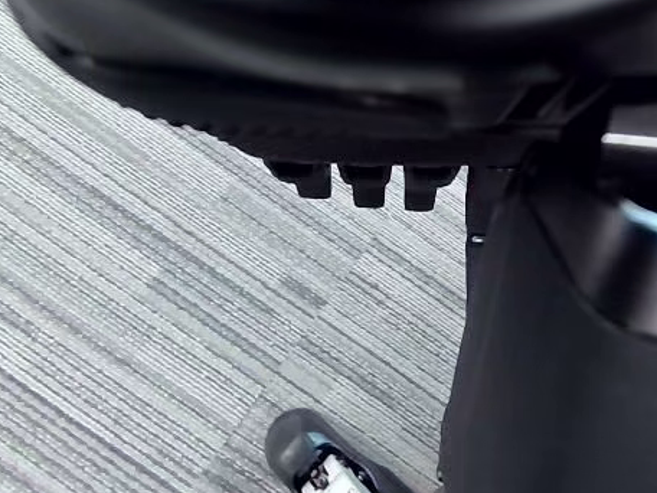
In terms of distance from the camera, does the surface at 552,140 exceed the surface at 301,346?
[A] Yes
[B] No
[B]
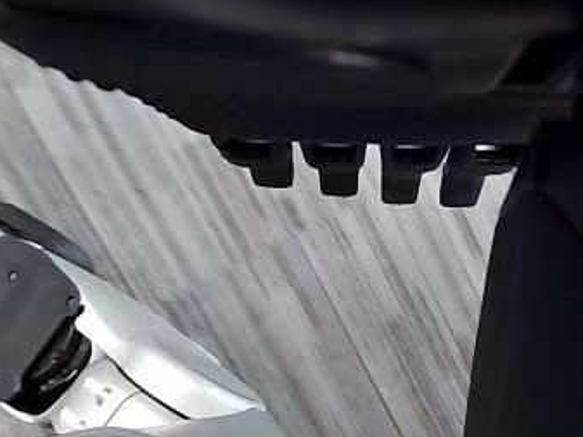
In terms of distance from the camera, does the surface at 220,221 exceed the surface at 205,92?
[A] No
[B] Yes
[B]
